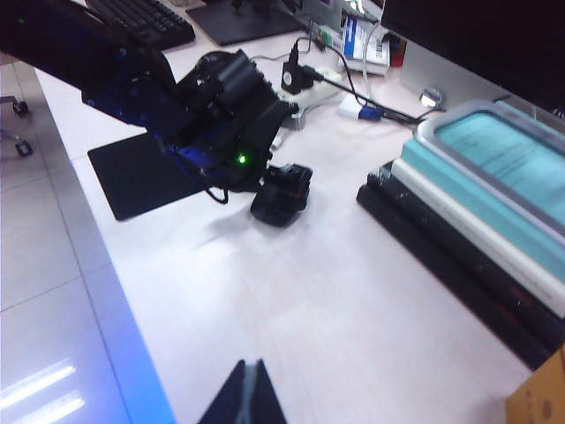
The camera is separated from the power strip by 724 mm.
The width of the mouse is 62 mm.
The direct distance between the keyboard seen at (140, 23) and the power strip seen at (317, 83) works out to 457 mm.
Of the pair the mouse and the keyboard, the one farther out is the keyboard.
